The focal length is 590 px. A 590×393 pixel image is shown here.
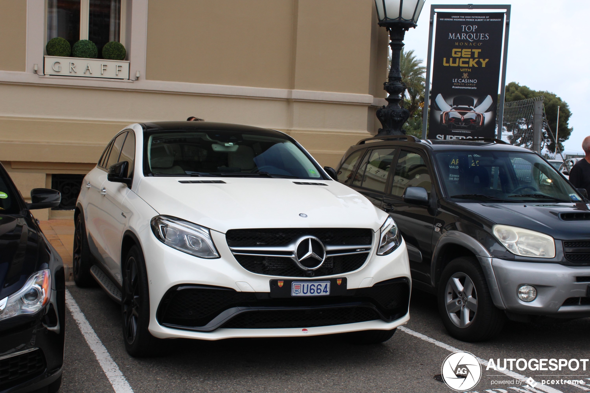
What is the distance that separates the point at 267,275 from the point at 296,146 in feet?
7.22

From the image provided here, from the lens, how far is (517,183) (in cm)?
562

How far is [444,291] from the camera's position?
5.05 m

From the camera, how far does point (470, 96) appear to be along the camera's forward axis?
442 inches

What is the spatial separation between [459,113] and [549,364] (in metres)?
7.57

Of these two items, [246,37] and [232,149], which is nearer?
[232,149]

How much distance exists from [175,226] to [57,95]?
743 cm

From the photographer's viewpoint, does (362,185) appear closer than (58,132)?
Yes

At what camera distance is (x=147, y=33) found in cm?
1050

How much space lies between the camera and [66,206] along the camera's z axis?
10422 millimetres

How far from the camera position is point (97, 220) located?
5336 mm

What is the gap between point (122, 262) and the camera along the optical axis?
4.33 meters

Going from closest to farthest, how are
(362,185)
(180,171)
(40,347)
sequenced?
1. (40,347)
2. (180,171)
3. (362,185)

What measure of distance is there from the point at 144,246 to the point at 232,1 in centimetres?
817

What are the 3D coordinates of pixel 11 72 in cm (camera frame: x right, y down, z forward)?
(-473, -207, 983)

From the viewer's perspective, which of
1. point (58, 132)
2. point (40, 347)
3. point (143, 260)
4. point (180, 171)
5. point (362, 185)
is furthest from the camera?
point (58, 132)

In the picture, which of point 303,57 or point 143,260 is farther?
point 303,57

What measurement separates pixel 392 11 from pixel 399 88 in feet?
4.08

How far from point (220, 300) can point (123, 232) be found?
113 centimetres

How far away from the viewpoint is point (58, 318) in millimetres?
3113

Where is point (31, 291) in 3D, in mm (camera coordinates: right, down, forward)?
(-1332, 479, 2975)

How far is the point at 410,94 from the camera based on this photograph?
45000 millimetres

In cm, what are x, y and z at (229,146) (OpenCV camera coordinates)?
(-58, -44, 518)
